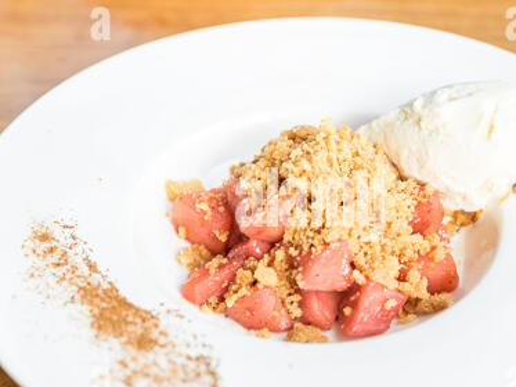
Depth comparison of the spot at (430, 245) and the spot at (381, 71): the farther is the spot at (381, 71).
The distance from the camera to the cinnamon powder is 36.0cm.
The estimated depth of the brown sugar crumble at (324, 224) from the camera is 39.5cm.
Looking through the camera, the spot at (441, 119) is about 42.2cm away.
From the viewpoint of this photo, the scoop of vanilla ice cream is 42.0cm away.
